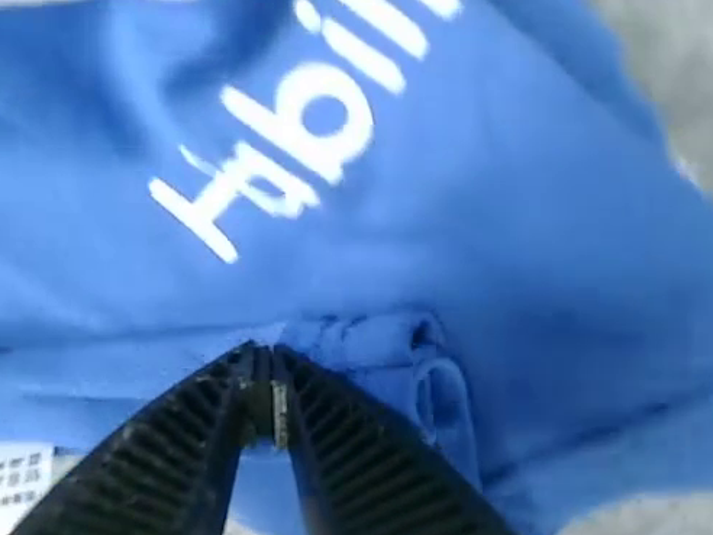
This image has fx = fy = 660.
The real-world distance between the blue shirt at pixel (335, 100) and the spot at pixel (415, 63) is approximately 1.4 cm.
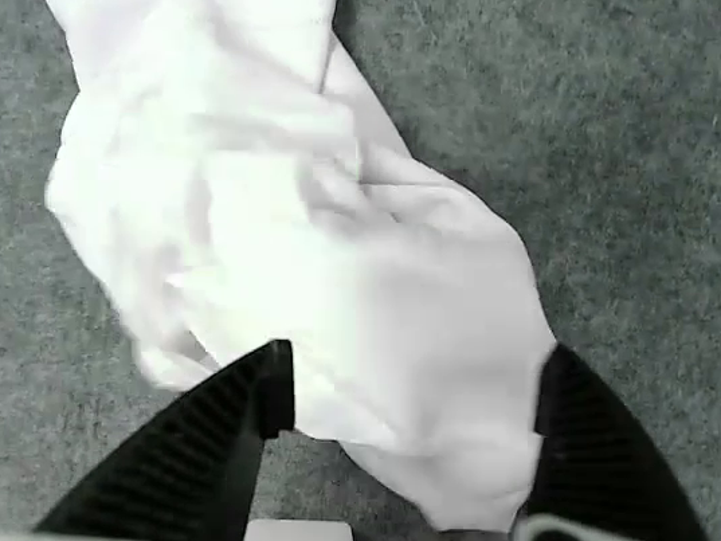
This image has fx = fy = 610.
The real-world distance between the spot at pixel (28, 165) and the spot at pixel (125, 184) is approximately 7.9 cm.
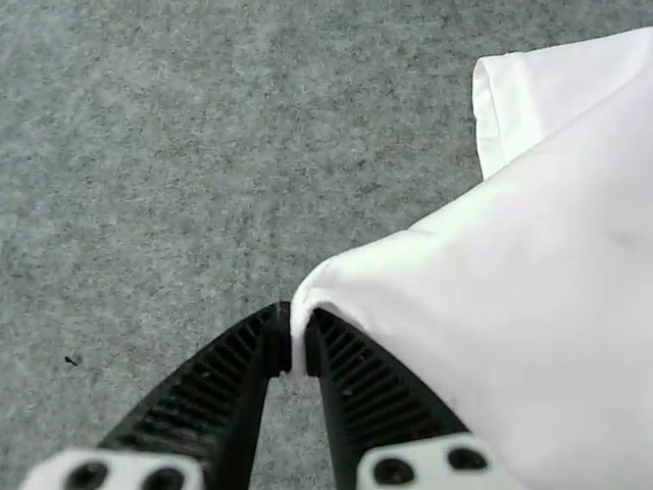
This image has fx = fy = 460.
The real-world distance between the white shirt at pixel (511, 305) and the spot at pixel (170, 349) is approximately 14.8 cm.
